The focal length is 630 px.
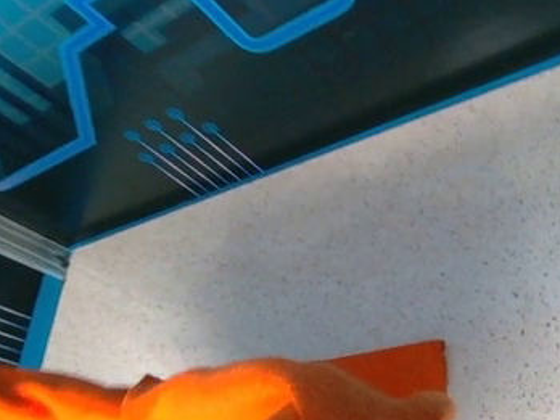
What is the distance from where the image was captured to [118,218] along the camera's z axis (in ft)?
3.052

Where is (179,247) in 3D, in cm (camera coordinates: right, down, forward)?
(-12.8, 4.8, 81.2)

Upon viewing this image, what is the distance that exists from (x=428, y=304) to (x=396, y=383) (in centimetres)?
7.5

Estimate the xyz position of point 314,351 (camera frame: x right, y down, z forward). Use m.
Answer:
(0.033, 0.136, 0.598)

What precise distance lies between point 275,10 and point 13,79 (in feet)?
1.019

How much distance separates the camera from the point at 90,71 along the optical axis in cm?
67.8

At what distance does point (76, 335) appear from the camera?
86.8cm

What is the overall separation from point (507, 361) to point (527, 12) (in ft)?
1.005

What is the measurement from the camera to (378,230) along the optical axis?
61.8cm

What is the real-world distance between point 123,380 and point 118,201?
0.838 ft

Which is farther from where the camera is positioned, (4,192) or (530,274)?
(4,192)

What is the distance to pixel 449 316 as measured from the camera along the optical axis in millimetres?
525

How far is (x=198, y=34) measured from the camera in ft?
2.030

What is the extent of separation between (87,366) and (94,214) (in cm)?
22.4

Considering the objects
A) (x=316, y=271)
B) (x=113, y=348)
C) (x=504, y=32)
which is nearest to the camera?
(x=504, y=32)

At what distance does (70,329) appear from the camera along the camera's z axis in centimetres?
88.6

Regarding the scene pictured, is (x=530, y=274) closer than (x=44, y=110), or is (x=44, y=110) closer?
(x=530, y=274)

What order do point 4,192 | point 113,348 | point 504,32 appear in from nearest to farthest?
point 504,32
point 113,348
point 4,192

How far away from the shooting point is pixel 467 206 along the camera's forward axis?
56.4cm

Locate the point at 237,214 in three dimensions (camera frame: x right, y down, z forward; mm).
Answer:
(-51, 6, 768)

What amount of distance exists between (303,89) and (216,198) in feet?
0.687

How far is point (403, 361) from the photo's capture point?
52.2 centimetres

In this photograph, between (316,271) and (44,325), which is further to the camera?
(44,325)
